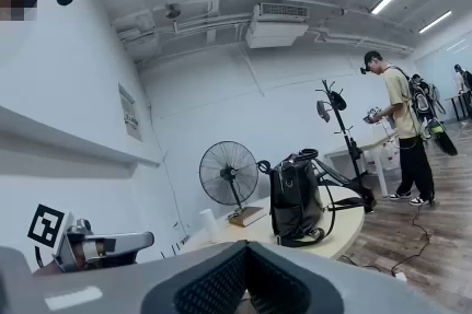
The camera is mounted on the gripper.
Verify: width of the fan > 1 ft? Yes.
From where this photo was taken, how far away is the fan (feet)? 7
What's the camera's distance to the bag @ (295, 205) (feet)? 2
